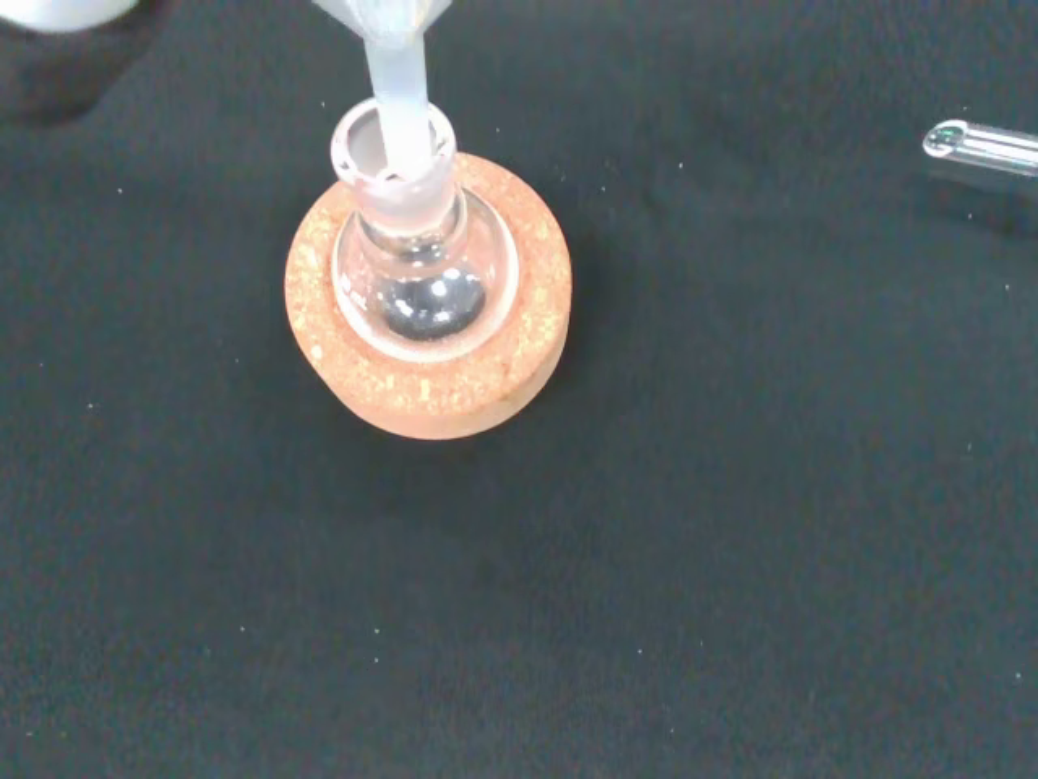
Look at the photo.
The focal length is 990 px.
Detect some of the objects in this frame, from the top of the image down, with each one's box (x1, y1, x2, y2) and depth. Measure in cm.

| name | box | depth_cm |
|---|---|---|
| clear glass tube | [331, 99, 519, 362] | 24.8 |
| clear glass tube | [923, 120, 1038, 177] | 30.4 |
| cork ring stand | [285, 154, 571, 440] | 26.2 |

